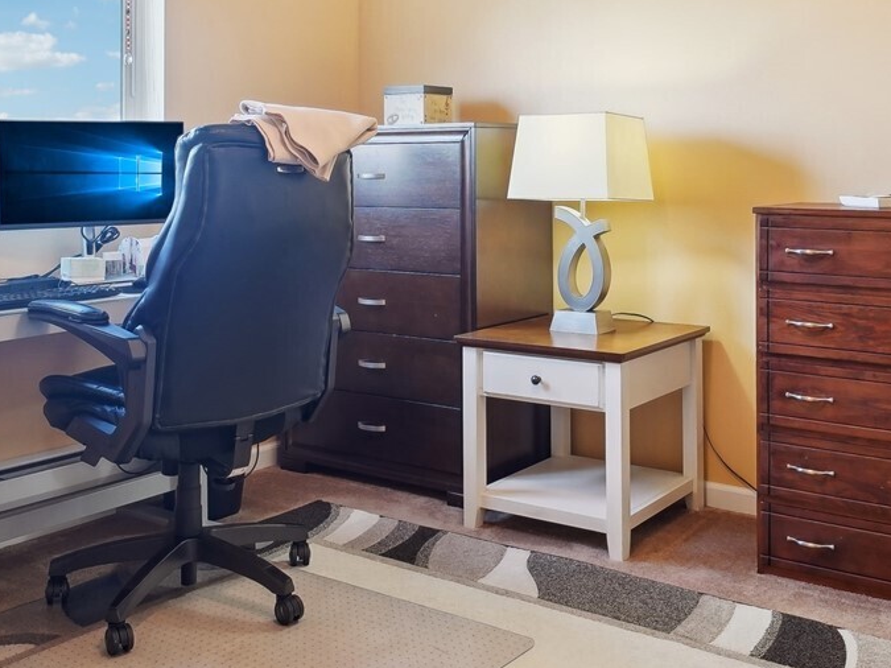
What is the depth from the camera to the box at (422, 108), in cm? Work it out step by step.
Edge pixels: (383, 105), (453, 105)
True span across the line of sight: about 25.9 cm
Span in the image = 453 - 383 = 70 px
Focal length: about 1000 px
Distance = focal length * true span / span in the image = 1000 * 25.9 / 70 = 370.0 cm
